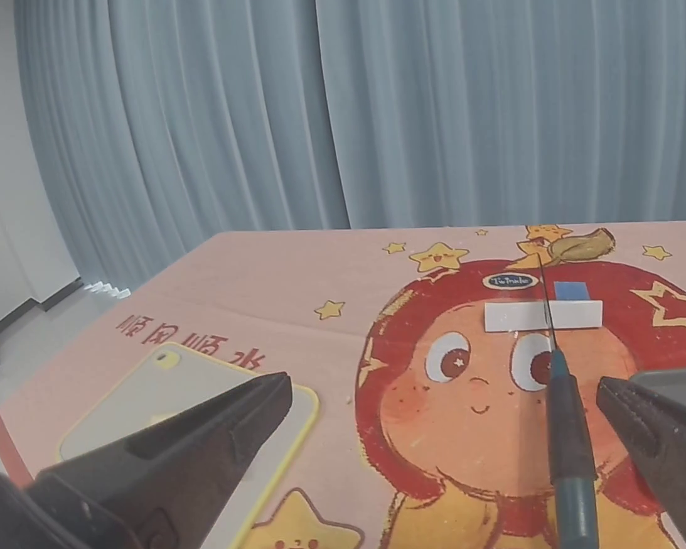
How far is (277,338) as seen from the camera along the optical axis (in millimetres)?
385

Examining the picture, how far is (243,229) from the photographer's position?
1.498 metres

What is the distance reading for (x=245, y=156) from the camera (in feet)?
4.180

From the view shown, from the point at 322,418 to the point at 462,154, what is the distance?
0.866 metres

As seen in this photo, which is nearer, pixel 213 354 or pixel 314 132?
pixel 213 354

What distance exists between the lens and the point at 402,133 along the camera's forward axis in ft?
3.058

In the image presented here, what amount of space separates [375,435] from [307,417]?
2.44 inches

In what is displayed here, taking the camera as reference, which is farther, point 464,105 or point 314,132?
point 314,132

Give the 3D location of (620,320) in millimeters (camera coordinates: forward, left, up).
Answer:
(246, -265, -57)

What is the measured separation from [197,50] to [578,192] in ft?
4.981

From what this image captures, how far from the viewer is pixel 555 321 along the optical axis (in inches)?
10.48

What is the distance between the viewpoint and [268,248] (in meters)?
0.620

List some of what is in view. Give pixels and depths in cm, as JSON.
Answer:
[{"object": "knife", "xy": [569, 443], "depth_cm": 13.7}]

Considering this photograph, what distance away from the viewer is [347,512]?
0.663ft

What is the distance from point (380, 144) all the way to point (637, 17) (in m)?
0.881

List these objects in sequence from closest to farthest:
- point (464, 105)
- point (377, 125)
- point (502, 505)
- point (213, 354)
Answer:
point (502, 505)
point (213, 354)
point (464, 105)
point (377, 125)

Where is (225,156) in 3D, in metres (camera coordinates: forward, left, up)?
(1.352, 0.517, 0.478)

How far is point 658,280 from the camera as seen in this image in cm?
26.1
